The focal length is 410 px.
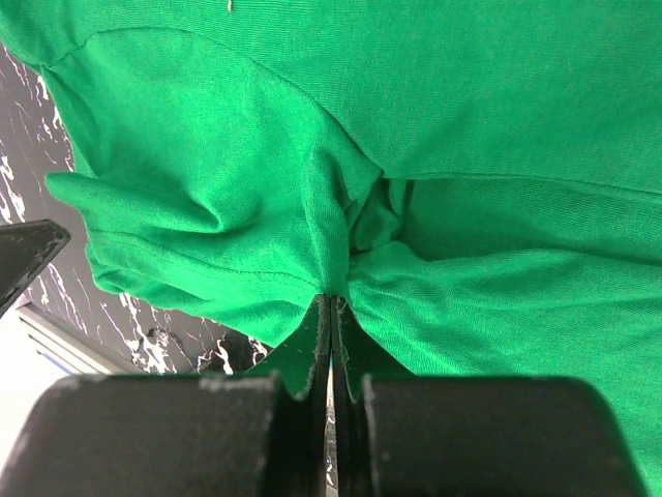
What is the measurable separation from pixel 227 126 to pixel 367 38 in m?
0.07

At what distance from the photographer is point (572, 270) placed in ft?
0.39

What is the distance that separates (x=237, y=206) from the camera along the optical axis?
0.560 ft

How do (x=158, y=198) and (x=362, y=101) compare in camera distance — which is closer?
(x=362, y=101)

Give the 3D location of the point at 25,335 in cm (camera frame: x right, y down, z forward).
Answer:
(-42.3, 11.3, 54.6)

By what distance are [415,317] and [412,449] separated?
121 mm

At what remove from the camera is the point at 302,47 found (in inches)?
5.12

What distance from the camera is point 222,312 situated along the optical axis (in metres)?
0.21

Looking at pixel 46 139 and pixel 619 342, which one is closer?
pixel 619 342

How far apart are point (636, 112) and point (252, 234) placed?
133 millimetres

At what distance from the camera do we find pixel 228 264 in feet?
0.58

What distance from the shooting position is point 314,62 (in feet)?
0.42

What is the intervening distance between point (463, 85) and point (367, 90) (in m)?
0.03

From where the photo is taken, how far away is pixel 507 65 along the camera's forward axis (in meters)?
0.11

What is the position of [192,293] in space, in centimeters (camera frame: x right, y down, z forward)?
(-7.3, 2.1, 20.7)

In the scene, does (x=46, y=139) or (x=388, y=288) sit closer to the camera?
(x=388, y=288)

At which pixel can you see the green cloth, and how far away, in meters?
(341, 238), 0.141 meters

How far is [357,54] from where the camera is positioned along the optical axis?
0.399ft
